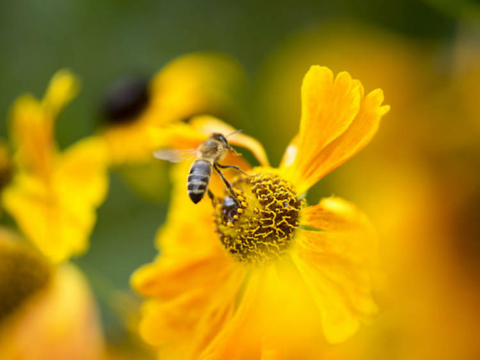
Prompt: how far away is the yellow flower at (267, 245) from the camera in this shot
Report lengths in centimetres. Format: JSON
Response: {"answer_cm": 17.4}

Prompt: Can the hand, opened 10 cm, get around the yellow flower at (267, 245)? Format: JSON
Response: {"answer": true}

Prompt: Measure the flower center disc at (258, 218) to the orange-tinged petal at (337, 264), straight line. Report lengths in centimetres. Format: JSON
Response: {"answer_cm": 2.1}

